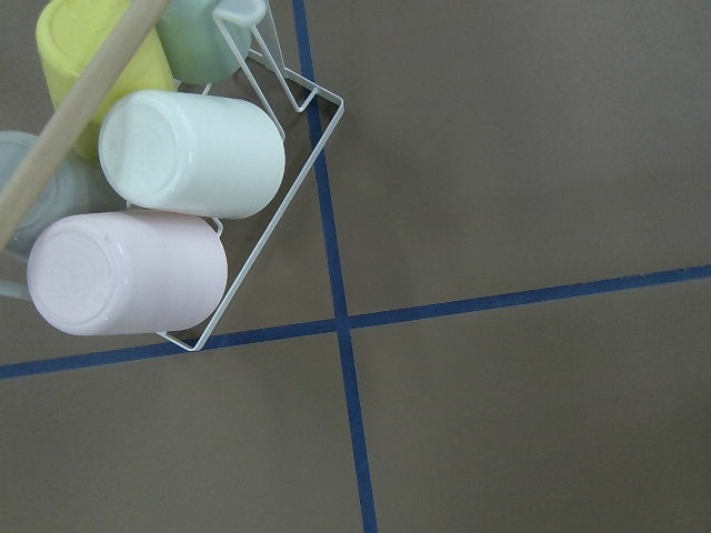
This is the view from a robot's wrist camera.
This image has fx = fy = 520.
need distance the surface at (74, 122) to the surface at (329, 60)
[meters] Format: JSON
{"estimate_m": 0.236}

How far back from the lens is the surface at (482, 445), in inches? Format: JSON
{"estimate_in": 15.0}

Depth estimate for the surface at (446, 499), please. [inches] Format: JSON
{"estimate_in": 14.8}

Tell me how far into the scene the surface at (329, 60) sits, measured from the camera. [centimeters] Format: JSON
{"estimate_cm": 42.4}

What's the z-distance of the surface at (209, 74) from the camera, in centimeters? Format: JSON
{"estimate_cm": 33.4}

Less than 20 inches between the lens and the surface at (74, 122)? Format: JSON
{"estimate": true}

